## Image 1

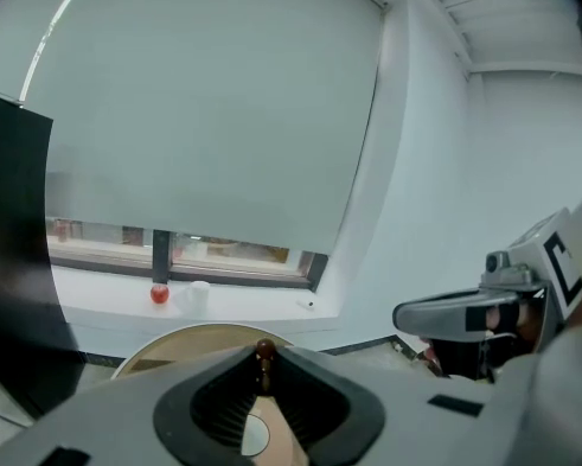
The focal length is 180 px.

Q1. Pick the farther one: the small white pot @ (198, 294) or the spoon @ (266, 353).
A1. The small white pot.

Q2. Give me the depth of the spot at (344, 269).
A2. About 977 mm.

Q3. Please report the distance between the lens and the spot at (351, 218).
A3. About 1005 mm.

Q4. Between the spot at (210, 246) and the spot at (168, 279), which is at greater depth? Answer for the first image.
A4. The spot at (210, 246).

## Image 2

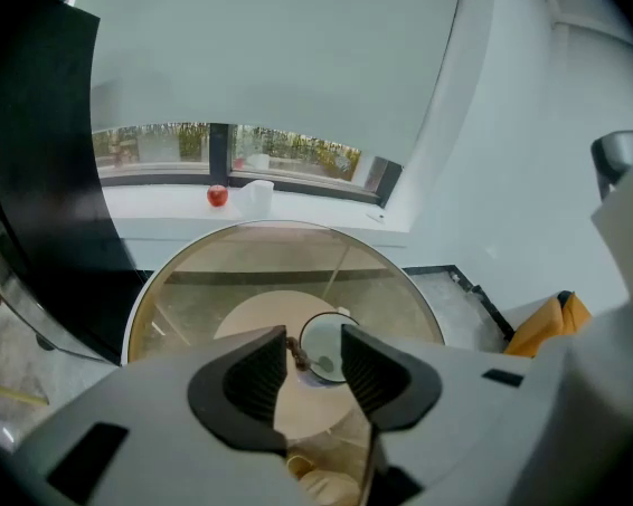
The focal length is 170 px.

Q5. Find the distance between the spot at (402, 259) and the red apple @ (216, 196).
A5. About 1055 mm.

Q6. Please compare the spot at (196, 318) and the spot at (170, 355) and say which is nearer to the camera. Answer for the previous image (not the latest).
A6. The spot at (170, 355).

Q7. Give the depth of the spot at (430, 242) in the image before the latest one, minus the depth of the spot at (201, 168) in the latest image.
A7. 502 mm.

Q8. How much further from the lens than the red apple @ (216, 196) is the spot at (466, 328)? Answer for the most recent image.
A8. About 419 mm.

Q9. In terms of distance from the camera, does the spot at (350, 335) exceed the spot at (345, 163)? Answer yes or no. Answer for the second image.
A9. No.

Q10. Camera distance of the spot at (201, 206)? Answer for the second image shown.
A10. About 552 mm.

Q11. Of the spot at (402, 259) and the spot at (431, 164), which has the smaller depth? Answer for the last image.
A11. The spot at (431, 164).

